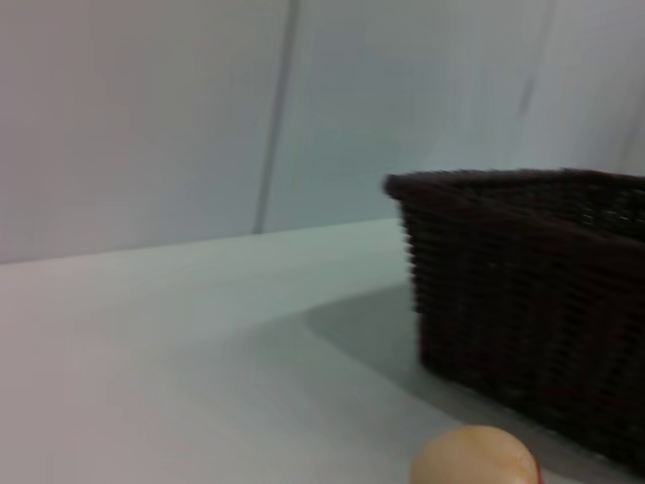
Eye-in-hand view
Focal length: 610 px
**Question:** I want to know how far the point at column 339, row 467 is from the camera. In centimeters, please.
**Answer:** roughly 29.0 cm

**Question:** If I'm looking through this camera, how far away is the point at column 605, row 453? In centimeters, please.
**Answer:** roughly 32.6 cm

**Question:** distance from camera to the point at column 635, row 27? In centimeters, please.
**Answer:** roughly 91.9 cm

